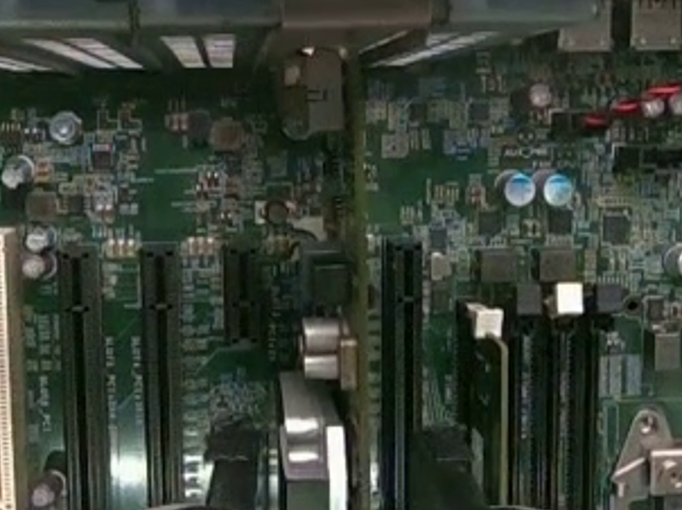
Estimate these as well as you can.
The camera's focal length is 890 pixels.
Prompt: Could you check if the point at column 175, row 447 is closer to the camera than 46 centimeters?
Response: yes

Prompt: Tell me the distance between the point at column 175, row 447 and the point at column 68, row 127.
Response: Estimated: 8.7 centimeters.

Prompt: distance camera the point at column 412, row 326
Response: Roughly 23.1 centimeters from the viewpoint.

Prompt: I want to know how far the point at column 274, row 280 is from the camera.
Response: It's roughly 22.9 centimeters from the lens.

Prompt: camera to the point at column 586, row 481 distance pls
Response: Looks like 24.6 centimeters.

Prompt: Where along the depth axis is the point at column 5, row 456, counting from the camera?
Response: Around 21.7 centimeters.

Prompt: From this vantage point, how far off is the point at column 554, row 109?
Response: The depth is 23.1 centimeters.

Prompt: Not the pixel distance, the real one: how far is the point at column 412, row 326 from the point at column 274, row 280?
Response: That's roughly 3.7 centimeters.

